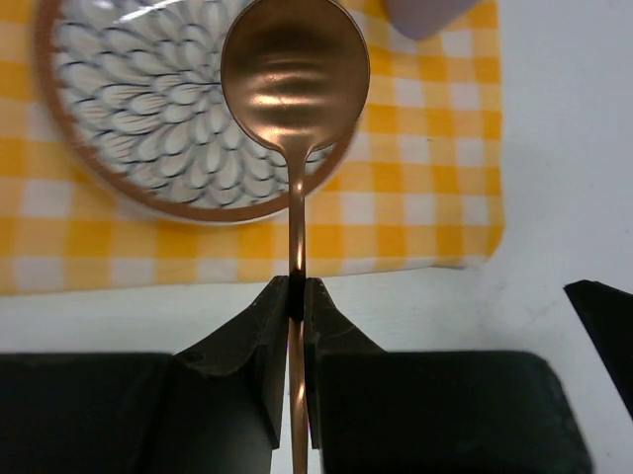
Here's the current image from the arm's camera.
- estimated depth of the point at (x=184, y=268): 0.255m
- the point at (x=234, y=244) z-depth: 0.265m
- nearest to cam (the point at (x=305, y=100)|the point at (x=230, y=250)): The point at (x=305, y=100)
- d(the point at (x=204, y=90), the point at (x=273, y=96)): 0.166m
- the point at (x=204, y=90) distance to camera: 0.270m
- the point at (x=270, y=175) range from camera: 0.277m
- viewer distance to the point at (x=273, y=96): 0.129m
